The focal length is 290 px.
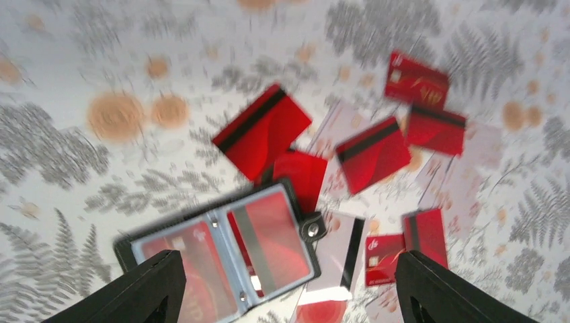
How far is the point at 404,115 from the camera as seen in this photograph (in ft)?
1.07

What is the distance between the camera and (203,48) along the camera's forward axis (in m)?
0.26

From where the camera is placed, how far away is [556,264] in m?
0.40

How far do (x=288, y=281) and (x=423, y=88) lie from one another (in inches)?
10.13

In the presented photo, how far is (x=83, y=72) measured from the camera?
0.23 m

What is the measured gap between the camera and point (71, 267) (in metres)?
0.23

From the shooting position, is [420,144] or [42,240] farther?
[420,144]

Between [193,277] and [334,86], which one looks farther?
[334,86]

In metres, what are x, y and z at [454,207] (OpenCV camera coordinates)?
(0.200, 0.056, 0.345)

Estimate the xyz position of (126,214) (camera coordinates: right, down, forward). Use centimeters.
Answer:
(-13.2, 4.4, 23.8)

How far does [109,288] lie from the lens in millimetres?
67

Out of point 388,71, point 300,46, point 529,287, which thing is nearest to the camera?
point 300,46

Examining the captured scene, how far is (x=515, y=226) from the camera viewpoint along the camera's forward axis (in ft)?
1.24

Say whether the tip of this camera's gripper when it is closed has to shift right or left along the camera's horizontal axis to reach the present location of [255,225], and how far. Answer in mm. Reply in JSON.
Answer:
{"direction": "left", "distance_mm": 29}

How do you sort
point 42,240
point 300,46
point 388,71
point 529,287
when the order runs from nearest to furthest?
point 42,240 < point 300,46 < point 388,71 < point 529,287

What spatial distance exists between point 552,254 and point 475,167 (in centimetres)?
18.5

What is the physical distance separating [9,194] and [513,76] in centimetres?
55.2

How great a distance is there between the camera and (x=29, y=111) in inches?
8.62

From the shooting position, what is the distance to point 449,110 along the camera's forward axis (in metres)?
0.35

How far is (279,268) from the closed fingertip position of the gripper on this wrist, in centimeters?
18.4

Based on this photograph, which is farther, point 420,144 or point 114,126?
point 420,144

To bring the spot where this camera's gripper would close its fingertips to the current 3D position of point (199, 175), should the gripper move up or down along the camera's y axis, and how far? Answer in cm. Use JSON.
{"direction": "up", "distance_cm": 2.2}

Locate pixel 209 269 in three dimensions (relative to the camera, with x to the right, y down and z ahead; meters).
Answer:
(-0.065, 0.092, 0.247)

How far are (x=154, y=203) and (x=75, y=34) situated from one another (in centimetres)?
14.8

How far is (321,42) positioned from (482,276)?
342mm

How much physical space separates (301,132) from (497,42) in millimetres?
301

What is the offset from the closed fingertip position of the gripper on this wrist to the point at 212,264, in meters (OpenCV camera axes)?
(-0.065, 0.054, 0.152)
